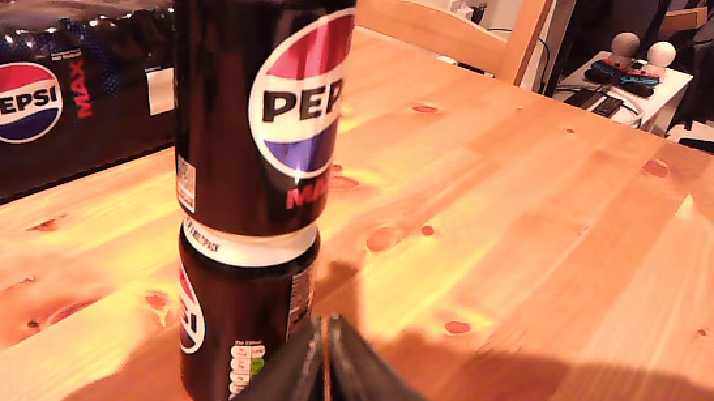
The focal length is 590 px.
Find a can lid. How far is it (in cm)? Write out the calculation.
Position in the image: (242, 251)
Edge pixels: (189, 240), (308, 248)
Apparent size = √((308 − 189)² + (248 − 240)²) = 119 px
True size ≈ 5.1 cm
Depth = focal length × true size ÷ apparent size = 590 × 5.1 ÷ 119 = 25.3 cm
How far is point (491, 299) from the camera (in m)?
0.398
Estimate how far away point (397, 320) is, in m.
0.373
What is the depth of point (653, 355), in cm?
37.0
